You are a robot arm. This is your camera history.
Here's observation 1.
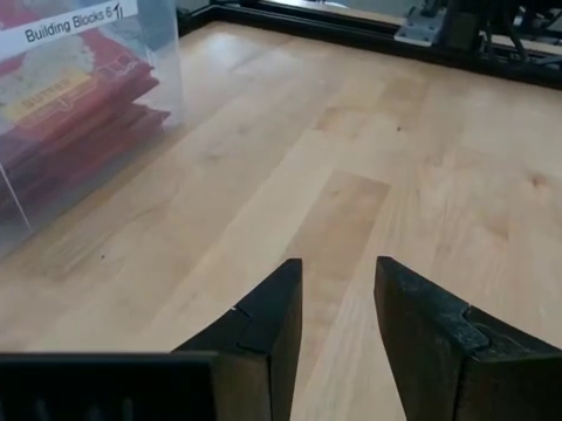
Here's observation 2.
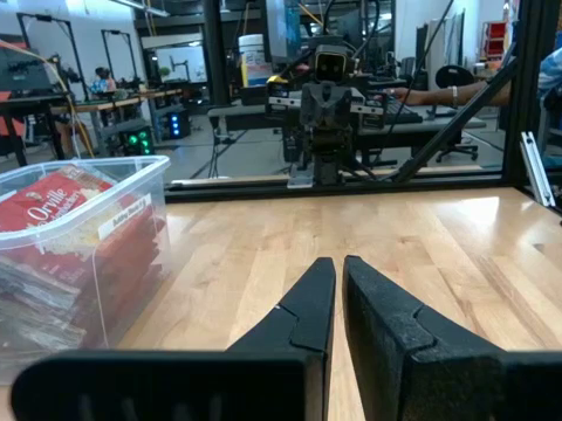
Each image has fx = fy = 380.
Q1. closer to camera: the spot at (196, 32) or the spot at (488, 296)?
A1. The spot at (488, 296)

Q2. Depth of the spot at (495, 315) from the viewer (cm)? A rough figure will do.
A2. About 37 centimetres

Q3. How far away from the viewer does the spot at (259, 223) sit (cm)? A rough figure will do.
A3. About 65 centimetres

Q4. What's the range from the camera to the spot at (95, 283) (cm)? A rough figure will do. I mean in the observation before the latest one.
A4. About 24 centimetres

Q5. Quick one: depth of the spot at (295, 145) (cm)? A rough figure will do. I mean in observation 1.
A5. About 35 centimetres

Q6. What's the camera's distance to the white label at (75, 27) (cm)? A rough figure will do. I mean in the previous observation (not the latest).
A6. About 23 centimetres

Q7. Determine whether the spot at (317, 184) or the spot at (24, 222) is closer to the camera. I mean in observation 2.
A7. The spot at (24, 222)

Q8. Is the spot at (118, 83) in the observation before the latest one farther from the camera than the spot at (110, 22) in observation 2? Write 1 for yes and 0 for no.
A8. 0

